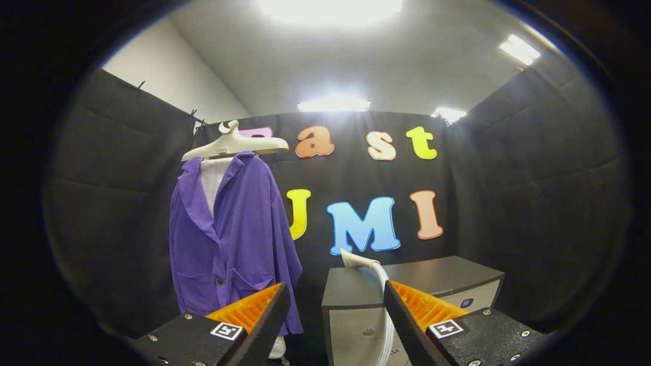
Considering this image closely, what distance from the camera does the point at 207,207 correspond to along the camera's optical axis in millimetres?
459

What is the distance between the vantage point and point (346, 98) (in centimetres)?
296.9

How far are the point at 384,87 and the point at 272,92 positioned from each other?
5.800 ft

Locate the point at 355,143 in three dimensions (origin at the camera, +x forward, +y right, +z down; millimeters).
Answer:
(1116, 170, -269)

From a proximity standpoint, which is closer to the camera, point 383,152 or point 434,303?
point 434,303

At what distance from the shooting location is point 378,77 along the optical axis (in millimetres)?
2373

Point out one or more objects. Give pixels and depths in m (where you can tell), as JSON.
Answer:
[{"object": "pale hanger", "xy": [234, 145]}, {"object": "jacket", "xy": [234, 247], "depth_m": 0.408}, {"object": "grey cabinet", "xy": [425, 277], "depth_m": 0.459}]

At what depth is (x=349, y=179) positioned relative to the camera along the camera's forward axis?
1037mm

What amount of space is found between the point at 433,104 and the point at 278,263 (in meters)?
3.613

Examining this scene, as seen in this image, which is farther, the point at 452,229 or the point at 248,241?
the point at 452,229

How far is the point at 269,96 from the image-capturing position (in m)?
2.896

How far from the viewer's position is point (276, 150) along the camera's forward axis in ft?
1.815

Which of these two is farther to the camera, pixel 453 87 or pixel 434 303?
pixel 453 87

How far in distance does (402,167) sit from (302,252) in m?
0.741

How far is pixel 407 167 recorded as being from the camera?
3.350 feet

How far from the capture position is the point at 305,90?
2.798 meters

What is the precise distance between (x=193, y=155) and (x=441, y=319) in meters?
0.726

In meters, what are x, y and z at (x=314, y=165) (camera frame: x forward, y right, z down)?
(1.088, -0.062, -0.114)
